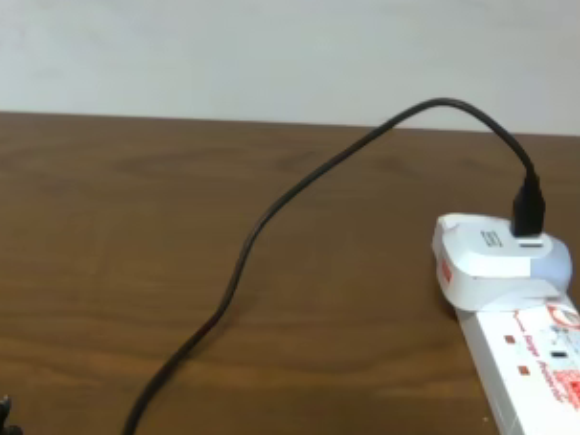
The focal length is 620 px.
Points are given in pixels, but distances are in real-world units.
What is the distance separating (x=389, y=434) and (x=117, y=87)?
435mm

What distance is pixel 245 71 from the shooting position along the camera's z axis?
592 millimetres

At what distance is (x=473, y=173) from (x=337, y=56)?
0.168m

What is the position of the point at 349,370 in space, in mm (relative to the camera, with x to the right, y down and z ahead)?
(32, 81, 331)

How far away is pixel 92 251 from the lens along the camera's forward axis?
41.5 centimetres

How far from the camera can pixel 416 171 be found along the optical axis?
20.90 inches

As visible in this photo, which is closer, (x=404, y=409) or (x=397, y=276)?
(x=404, y=409)

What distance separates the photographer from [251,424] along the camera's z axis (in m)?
0.298

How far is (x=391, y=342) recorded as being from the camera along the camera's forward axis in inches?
13.81

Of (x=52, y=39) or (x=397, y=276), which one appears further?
(x=52, y=39)

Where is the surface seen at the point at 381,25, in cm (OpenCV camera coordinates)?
(8.4, -17.6, 57.0)

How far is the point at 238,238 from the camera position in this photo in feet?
1.425

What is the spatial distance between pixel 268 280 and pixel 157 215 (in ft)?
0.365

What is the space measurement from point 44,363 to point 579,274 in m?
0.334

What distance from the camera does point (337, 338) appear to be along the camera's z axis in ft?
1.152

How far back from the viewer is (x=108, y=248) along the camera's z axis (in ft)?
1.377

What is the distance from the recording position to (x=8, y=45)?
0.577 metres

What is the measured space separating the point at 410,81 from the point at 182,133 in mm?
223

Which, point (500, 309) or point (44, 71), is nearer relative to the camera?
point (500, 309)

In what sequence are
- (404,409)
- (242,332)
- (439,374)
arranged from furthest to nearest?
(242,332) > (439,374) > (404,409)

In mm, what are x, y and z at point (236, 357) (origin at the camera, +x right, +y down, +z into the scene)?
(-29, 76, 337)

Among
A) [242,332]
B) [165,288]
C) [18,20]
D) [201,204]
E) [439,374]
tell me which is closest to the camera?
[439,374]

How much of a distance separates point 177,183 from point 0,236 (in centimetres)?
13.7
